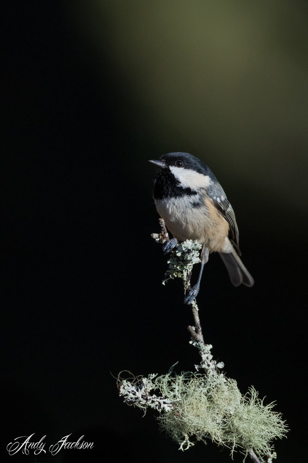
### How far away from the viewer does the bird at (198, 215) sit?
17.5 inches

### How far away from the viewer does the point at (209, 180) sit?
17.8 inches

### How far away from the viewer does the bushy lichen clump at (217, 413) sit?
14.4 inches

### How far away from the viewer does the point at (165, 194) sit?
17.2 inches

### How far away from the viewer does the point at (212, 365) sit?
14.8 inches

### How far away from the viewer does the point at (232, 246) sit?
19.8 inches

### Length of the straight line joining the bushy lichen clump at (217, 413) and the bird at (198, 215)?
5.6 inches

